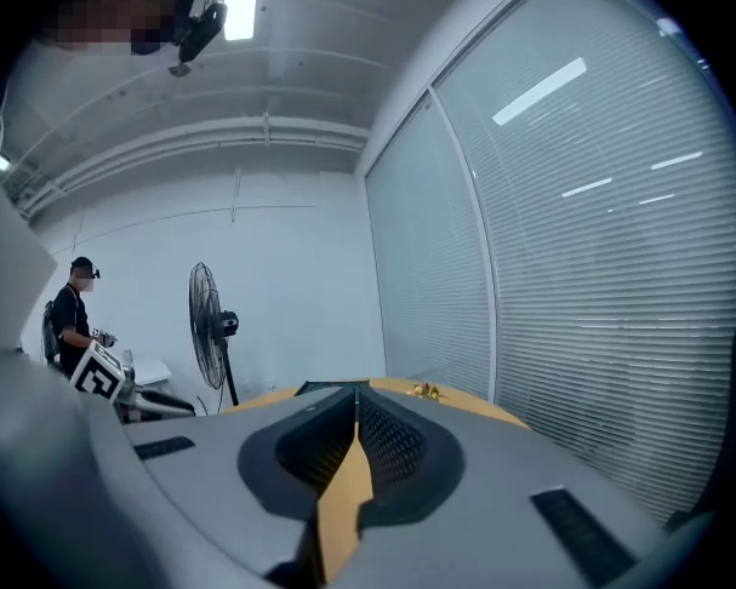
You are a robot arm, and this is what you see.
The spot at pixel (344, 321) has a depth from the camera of 1.83 metres.
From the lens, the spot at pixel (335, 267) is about 1.86 metres away.
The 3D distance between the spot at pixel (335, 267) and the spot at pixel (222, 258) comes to 1.15 metres.
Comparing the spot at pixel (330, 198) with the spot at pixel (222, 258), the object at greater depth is the spot at pixel (330, 198).
